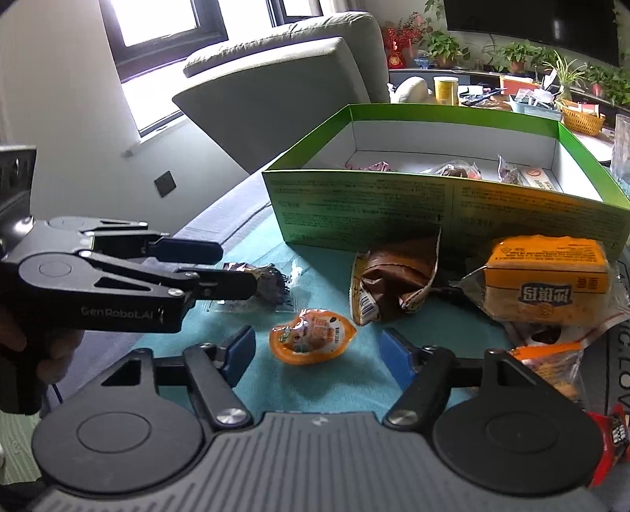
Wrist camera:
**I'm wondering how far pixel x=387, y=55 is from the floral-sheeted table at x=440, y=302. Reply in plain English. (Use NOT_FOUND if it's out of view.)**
NOT_FOUND

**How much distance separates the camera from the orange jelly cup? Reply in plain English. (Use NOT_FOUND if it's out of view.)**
The scene depth at the orange jelly cup is 0.140 m.

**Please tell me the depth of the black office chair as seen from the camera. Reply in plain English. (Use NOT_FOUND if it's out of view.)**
NOT_FOUND

